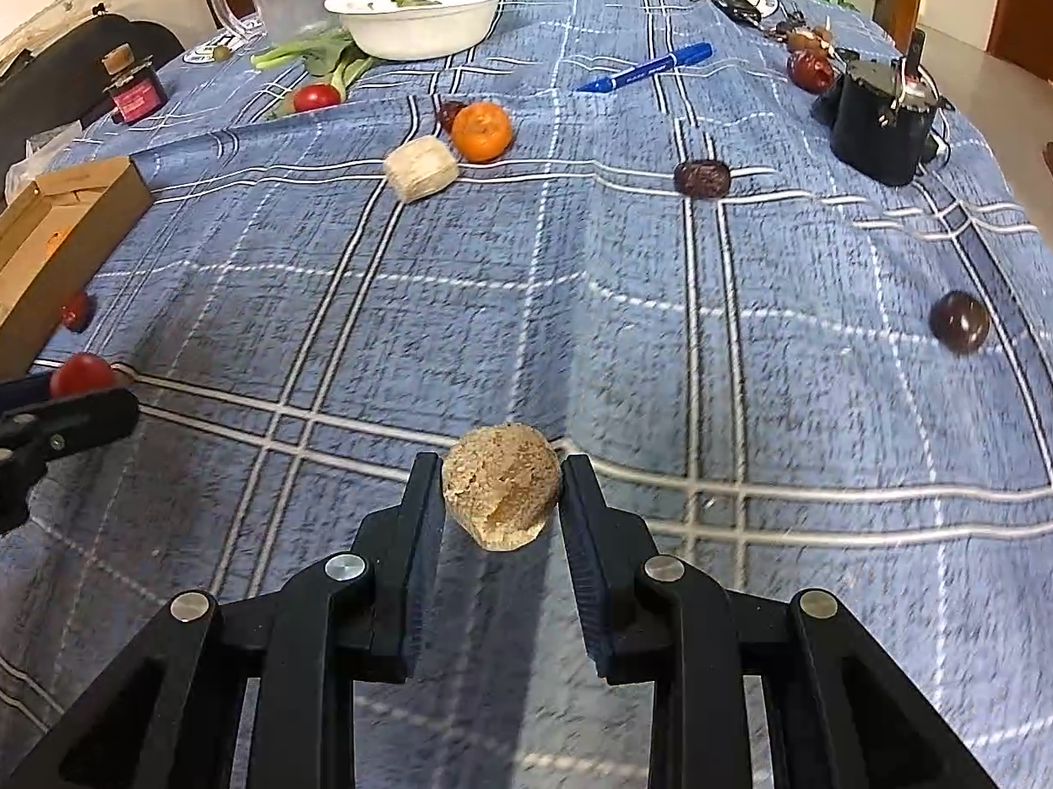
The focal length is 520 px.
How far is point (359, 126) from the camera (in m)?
0.309
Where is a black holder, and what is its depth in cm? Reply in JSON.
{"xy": [883, 122], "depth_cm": 18.7}
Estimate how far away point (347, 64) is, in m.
0.379
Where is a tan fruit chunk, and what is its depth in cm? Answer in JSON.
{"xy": [502, 494], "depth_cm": 10.8}
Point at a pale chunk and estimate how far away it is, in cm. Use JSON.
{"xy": [421, 168], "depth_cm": 23.7}
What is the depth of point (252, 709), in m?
0.098
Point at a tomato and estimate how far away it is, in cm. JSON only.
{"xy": [317, 97], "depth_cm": 31.1}
